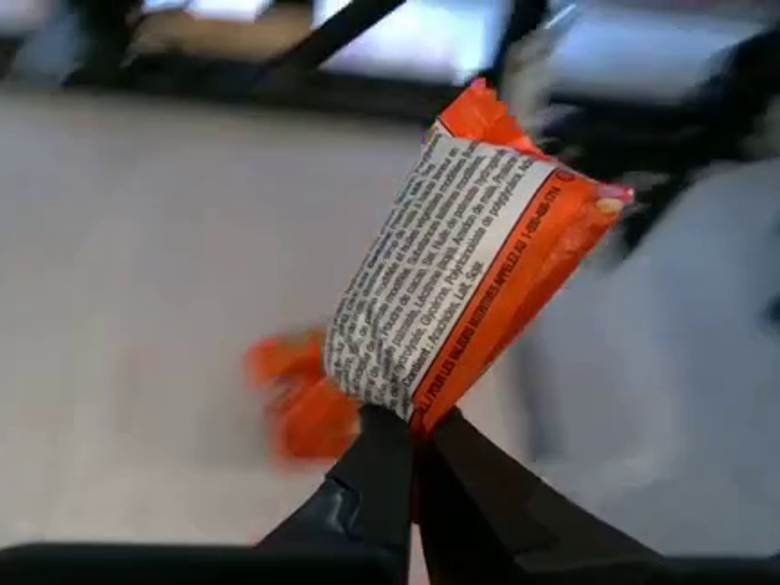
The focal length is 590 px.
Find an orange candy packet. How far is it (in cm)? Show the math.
Location: (468, 273)
Edge pixels: (357, 400), (539, 152)
Apparent size = sqrt((539 - 357)^2 + (400 - 152)^2) = 308 px
Real size ≈ 5.0 cm
Depth = focal length * real size / apparent size = 590 * 5.0 / 308 = 9.6 cm
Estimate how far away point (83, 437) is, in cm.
37.9
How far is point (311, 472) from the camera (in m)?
0.383
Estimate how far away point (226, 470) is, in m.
0.378
